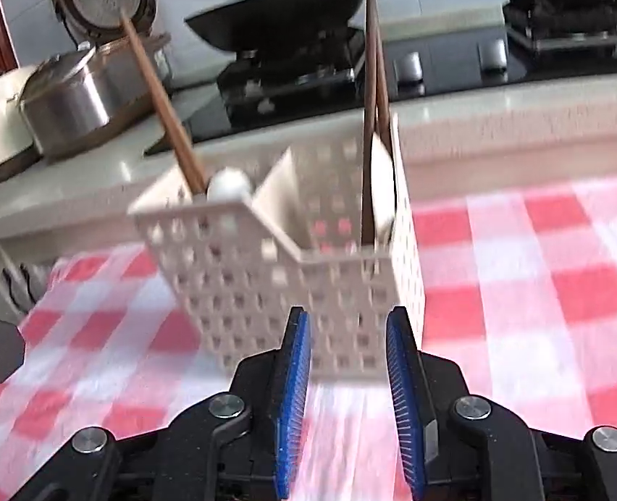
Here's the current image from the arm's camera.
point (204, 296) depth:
268 mm.
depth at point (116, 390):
339 mm.
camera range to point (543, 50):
501 mm.
